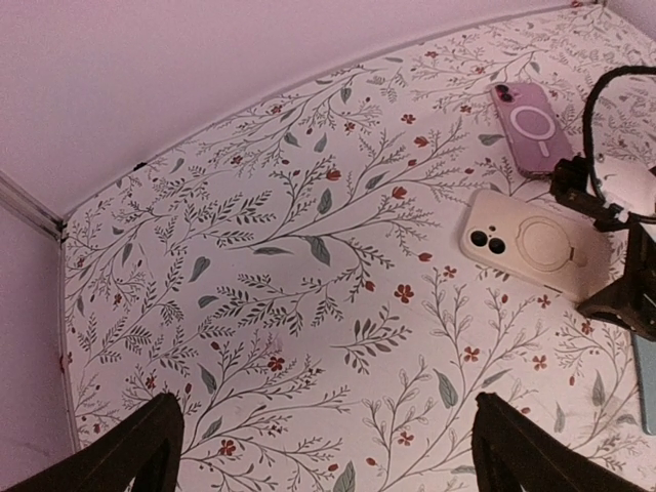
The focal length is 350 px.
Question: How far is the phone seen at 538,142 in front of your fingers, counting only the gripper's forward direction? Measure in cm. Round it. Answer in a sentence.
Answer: The approach depth from the fingertips to the phone seen at 538,142 is about 28 centimetres.

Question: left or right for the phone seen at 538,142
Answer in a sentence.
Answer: In the photo, the phone seen at 538,142 is found to the right of the gripper.

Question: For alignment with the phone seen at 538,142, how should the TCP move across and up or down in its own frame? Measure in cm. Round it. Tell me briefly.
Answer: You'd move 23 centimetres to the right and 4 centimetres up.

